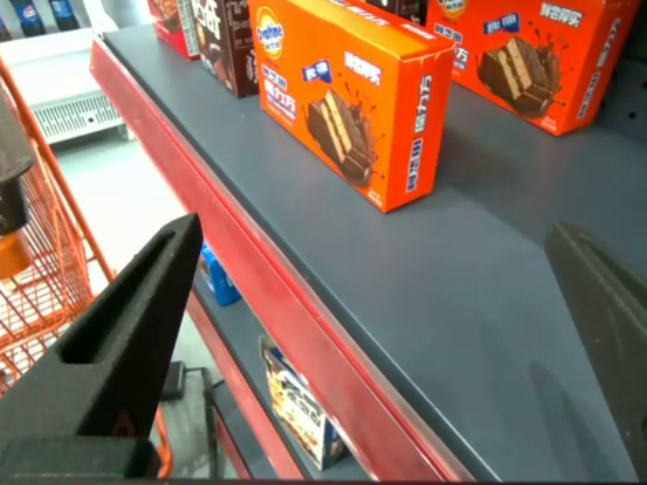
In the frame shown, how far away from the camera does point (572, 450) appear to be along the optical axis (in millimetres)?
199

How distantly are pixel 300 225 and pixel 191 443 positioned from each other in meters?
0.86

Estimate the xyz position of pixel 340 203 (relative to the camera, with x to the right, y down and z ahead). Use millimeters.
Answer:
(12, -28, 322)

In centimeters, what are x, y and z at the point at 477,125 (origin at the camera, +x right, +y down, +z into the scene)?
(13.5, -10.3, 38.8)

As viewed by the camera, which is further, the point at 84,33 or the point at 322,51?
the point at 84,33

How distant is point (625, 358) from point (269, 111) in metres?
0.36

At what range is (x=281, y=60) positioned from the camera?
0.36 m

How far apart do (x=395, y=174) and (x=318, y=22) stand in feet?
0.37

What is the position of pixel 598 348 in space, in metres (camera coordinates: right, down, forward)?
(0.061, 0.024, 0.097)

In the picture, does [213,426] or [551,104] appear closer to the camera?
[551,104]

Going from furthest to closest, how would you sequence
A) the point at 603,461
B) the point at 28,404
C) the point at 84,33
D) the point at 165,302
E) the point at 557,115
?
the point at 84,33, the point at 557,115, the point at 603,461, the point at 165,302, the point at 28,404

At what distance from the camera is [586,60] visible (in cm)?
33.7

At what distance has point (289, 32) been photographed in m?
0.33

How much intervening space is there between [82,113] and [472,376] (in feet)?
6.16

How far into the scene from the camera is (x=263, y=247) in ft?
1.01

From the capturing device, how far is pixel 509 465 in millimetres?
197

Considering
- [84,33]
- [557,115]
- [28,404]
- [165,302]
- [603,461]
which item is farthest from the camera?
[84,33]

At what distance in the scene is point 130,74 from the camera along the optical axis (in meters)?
0.48

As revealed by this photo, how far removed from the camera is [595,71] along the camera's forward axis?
1.155 feet

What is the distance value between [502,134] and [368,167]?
0.14 metres

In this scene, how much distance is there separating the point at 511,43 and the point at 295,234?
10.14 inches

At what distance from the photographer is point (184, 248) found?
0.366ft
